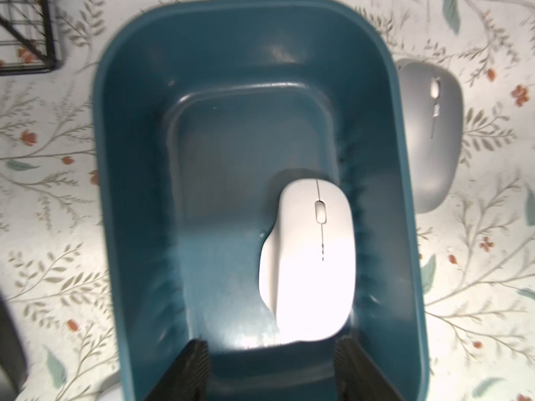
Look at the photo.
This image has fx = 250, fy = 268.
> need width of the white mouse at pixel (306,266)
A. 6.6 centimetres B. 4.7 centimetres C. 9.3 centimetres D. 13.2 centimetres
A
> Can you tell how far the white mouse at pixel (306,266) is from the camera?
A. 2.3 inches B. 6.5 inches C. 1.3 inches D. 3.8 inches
B
